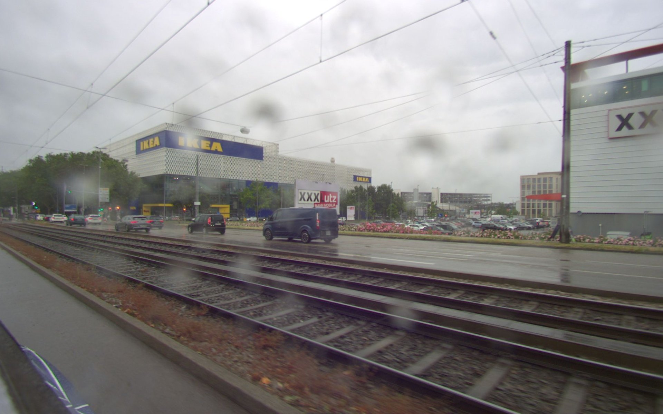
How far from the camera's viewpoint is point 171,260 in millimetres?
11434

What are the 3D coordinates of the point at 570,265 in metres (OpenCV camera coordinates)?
(7.82, 1.86, 11.05)

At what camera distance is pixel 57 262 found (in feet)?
36.1

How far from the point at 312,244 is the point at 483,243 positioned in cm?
1133

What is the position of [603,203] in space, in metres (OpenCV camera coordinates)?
(44.32, -0.41, 55.07)

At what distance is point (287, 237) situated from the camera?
19.9 m

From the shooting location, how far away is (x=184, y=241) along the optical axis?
19047mm

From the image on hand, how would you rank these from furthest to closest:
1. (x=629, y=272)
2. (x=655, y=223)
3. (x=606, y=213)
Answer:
(x=606, y=213), (x=655, y=223), (x=629, y=272)

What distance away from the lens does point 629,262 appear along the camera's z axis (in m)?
11.9

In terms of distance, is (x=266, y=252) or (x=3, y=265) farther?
(x=266, y=252)

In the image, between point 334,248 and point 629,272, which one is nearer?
point 629,272

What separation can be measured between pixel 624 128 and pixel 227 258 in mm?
65220

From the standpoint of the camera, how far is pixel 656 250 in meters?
16.3

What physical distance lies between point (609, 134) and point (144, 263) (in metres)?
67.5

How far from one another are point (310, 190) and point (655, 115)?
51899 mm

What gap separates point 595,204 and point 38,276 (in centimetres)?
6931

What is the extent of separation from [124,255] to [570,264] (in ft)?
51.4

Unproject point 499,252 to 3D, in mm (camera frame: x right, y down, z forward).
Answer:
(7681, 2016, 15290)

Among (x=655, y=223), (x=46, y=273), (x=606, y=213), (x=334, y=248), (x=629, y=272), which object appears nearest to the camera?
(x=46, y=273)

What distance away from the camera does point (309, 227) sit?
18681 mm

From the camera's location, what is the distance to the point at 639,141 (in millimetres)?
52166

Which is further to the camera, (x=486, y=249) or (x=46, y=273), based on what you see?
(x=486, y=249)

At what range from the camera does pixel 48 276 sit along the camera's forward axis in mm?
7476
